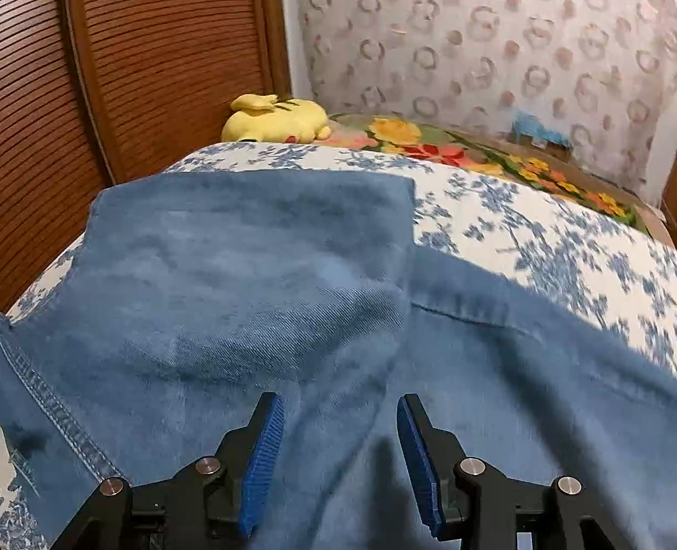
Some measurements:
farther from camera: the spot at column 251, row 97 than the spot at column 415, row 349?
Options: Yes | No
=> Yes
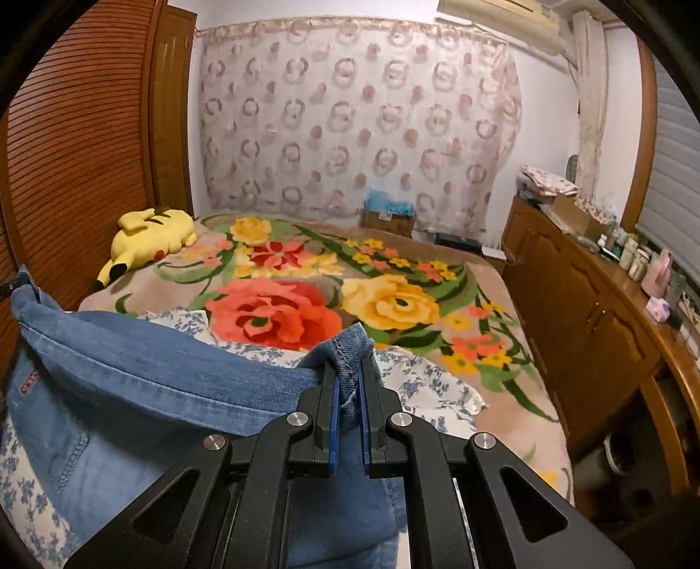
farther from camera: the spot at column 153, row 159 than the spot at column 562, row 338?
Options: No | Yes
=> No
